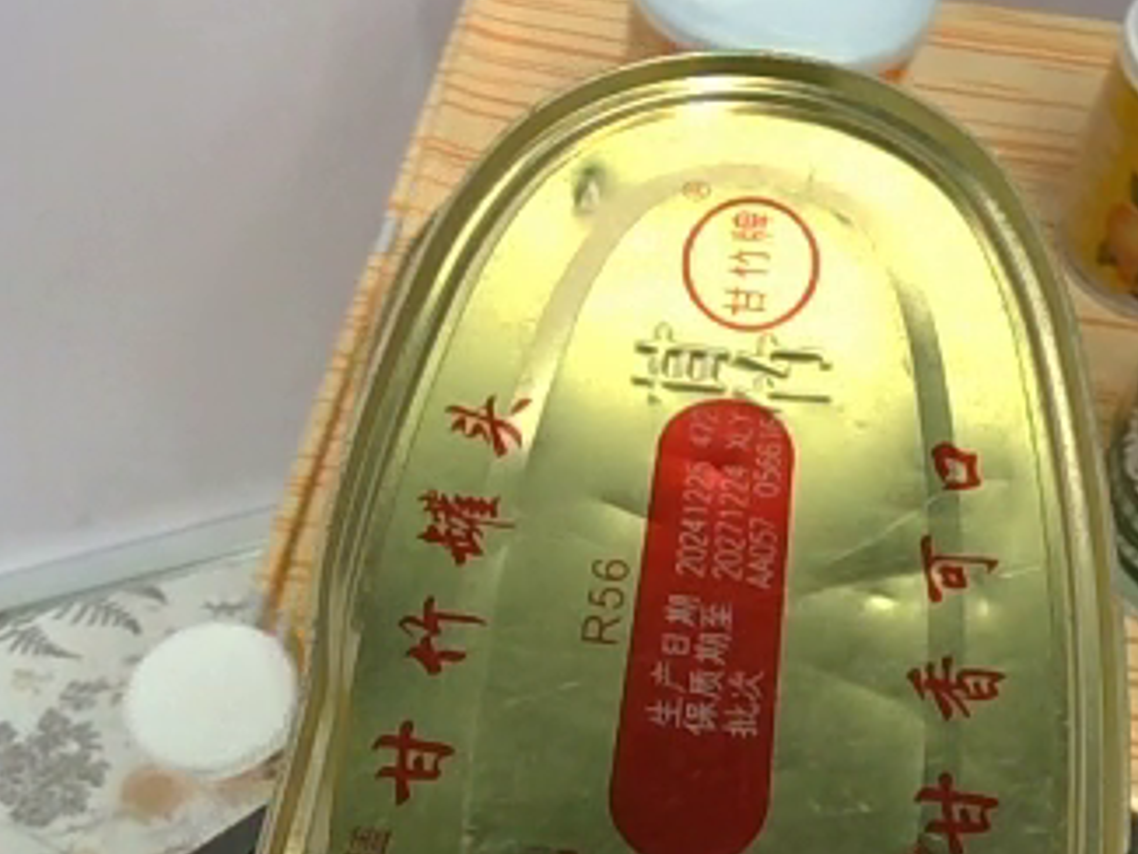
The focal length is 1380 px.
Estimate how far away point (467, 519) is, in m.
0.12
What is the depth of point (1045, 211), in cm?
42.3
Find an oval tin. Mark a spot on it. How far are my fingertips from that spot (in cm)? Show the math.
Where the fingertips would meet: pixel (696, 789), depth ≈ 14.9 cm
Oval tin: pixel (716, 663), depth ≈ 12.1 cm
Ahead = object depth - fingertip depth = 12.1 - 14.9 = -2.8 cm
Right of the fingertips ≈ 0.2 cm
Down from the fingertips ≈ -1.5 cm
Total distance = sqrt(ahead^2 + right^2 + down^2) = sqrt((-2.8)^2 + 0.2^2 + (-1.5)^2) = 3.2 cm
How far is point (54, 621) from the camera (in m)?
0.66
